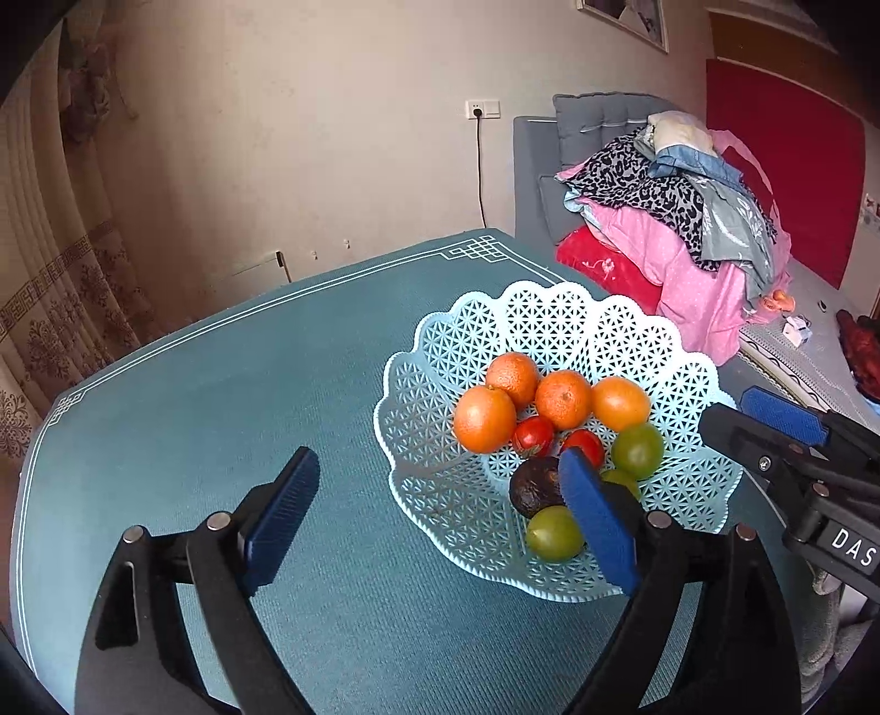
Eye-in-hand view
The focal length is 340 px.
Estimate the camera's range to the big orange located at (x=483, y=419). 18.6 centimeters
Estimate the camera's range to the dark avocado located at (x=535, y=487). 15.8 centimeters
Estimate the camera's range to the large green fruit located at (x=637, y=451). 16.5 centimeters
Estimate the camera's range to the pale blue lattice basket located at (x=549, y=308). 24.9 centimeters
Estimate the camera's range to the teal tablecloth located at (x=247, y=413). 24.9 centimeters
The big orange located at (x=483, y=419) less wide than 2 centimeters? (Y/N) N
